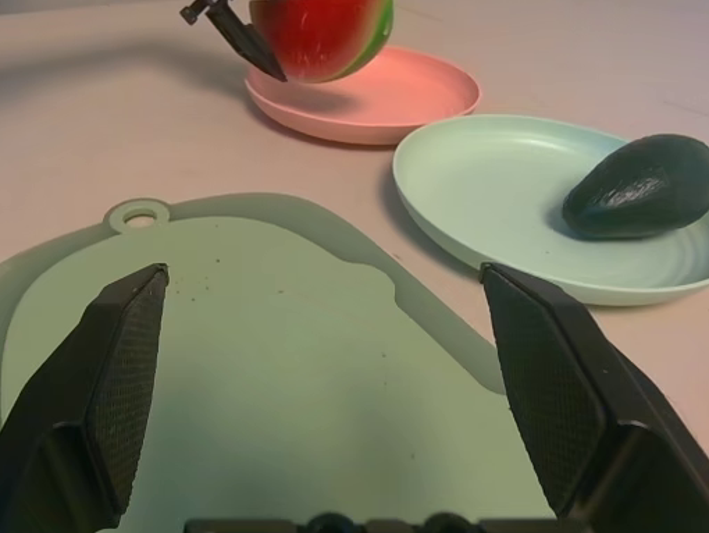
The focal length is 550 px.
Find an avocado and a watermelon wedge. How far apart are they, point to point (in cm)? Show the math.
Avocado: pixel (655, 187), depth ≈ 28.2 cm
Watermelon wedge: pixel (328, 35), depth ≈ 36.1 cm
Gap in the image plane ≈ 19.6 cm
Depth gap = 36.1 - 28.2 = 7.9 cm
Distance = √(gap in the image plane² + depth gap²) = √(19.6² + 7.9²) = 21.1 cm
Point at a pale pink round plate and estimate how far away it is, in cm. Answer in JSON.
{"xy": [408, 89], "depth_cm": 45.2}
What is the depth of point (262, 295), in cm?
25.5
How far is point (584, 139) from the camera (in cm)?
36.5
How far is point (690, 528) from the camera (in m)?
0.068
